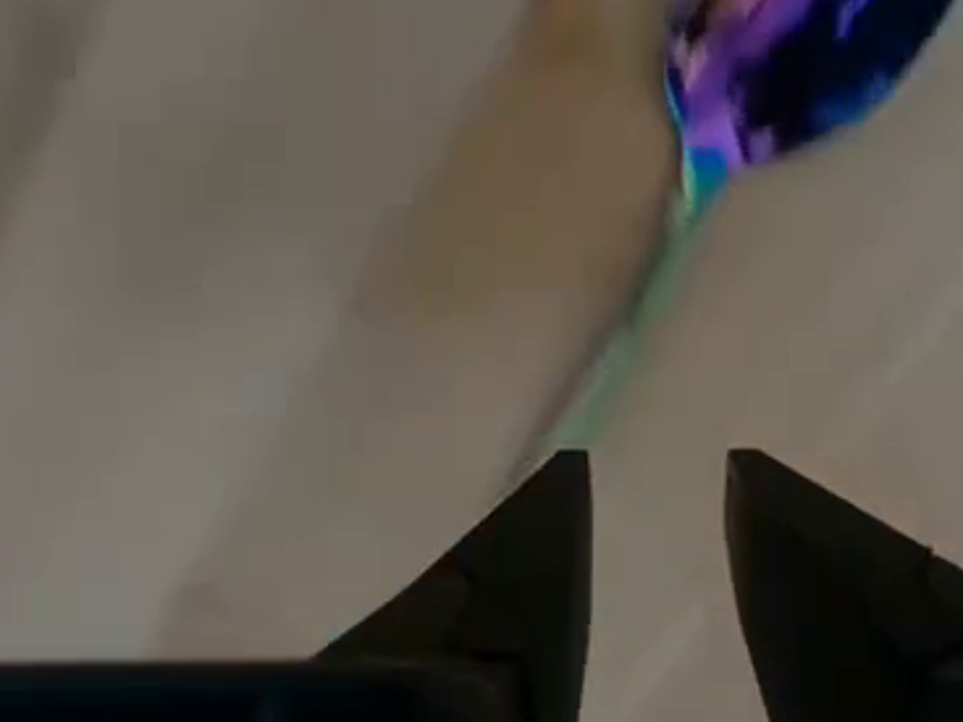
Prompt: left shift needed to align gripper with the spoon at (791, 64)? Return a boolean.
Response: False

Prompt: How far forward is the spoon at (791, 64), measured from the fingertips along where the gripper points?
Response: 0.030 m.

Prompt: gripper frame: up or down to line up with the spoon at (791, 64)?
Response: Up.

